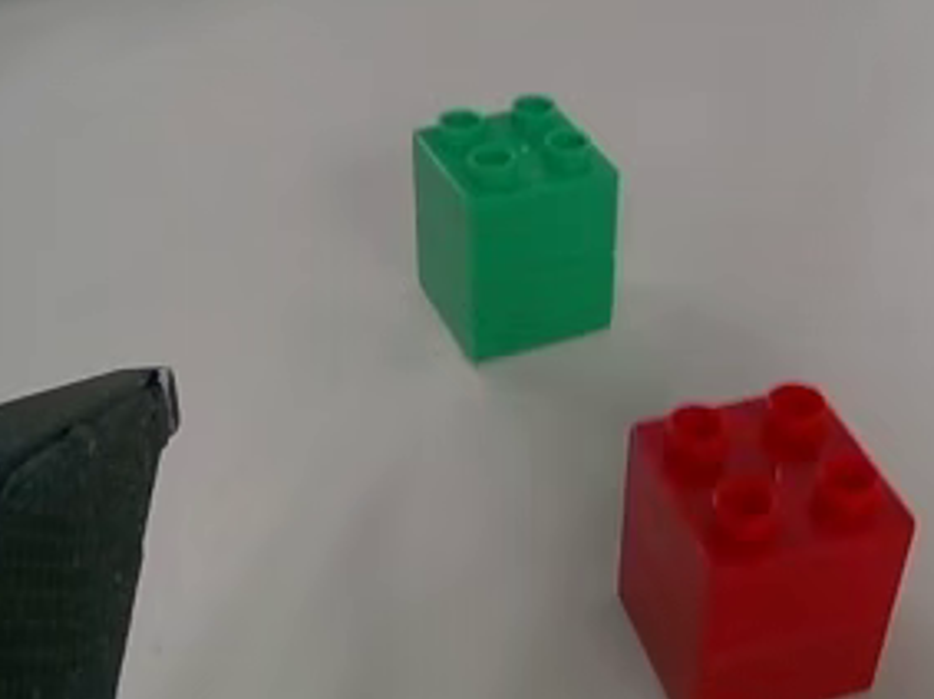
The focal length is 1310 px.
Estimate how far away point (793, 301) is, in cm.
27.4
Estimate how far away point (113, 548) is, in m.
0.09
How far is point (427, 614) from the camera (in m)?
0.21
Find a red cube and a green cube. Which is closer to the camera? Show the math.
Red cube: at (764, 532), depth ≈ 16.9 cm
Green cube: at (513, 189), depth ≈ 24.0 cm
Depths: 16.9 < 24.0
Closer to the camera: red cube
